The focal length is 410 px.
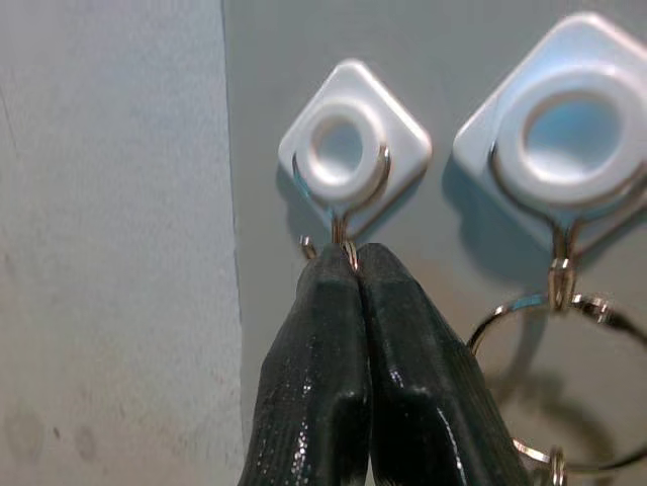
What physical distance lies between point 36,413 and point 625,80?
0.411m

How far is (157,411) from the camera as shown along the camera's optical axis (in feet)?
0.732

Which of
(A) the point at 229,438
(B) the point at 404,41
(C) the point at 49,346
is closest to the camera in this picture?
(B) the point at 404,41

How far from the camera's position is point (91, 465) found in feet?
0.899

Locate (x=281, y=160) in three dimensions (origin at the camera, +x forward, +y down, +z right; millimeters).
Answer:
(140, -27, -14)

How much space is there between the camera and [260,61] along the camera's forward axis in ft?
0.477

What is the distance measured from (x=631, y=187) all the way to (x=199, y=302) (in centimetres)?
16.8

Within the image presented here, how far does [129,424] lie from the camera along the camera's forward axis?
0.791ft

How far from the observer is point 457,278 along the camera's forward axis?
11.7cm

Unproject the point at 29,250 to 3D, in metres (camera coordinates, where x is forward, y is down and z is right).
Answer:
(0.274, 0.007, -0.198)

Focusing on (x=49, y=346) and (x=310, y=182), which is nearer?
(x=310, y=182)

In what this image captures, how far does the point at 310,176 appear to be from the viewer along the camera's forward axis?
0.126 meters

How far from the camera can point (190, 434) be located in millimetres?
207

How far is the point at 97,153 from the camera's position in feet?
0.702

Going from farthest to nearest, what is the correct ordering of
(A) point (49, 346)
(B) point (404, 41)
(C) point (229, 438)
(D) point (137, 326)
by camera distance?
(A) point (49, 346), (D) point (137, 326), (C) point (229, 438), (B) point (404, 41)

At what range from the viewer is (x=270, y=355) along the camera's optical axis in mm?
67

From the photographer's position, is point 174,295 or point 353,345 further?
point 174,295

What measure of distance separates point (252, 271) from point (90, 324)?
0.146 meters

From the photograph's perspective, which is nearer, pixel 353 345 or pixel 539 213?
pixel 353 345

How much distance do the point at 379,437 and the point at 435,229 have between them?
0.225 ft

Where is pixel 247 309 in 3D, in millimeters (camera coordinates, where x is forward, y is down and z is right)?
(175, 30, -33)

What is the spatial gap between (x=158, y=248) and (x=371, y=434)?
0.166m
